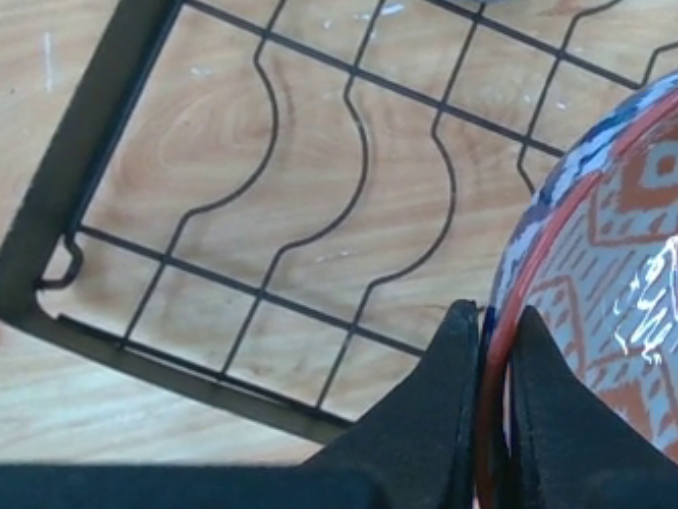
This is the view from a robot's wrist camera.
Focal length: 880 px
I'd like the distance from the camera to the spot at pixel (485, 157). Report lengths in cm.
~33.8cm
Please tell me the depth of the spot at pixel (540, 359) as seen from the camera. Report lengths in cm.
~11.3cm
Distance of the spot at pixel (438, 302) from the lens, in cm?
~33.6cm
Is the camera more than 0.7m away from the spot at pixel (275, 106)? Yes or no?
no
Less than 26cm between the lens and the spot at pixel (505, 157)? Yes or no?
no
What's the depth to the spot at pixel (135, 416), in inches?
~13.8in
